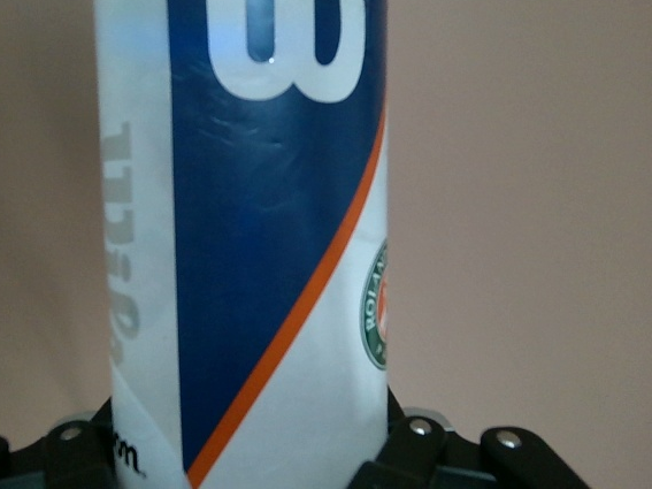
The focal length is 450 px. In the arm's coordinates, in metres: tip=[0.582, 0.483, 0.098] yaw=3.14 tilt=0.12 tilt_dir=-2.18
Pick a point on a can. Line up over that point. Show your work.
Can: at (242, 45)
Going straight down, the gripper lands at: (255, 314)
Error right in the image ≈ -0.002 m
Error up in the image ≈ 0.092 m
Image right, in the arm's axes = (cos(yaw), sin(yaw)) = (cos(3.14), sin(3.14)) = (-1.000, 0.002)
Image up, in the arm's axes = (-sin(yaw), cos(yaw)) = (-0.002, -1.000)
Move = error right × image right + error up × image up = -0.002 × (-1.000, 0.002) + 0.092 × (-0.002, -1.000) = (0.002, -0.092) m
New position = tip + move = (0.582, 0.483) + (0.002, -0.092) = (0.584, 0.391) m
Length of the move = √(0.002² + (-0.092)²) = 0.092 m
Lined up to begin with (within 0.02 m)? 0.092 ≥ 0.02, so no
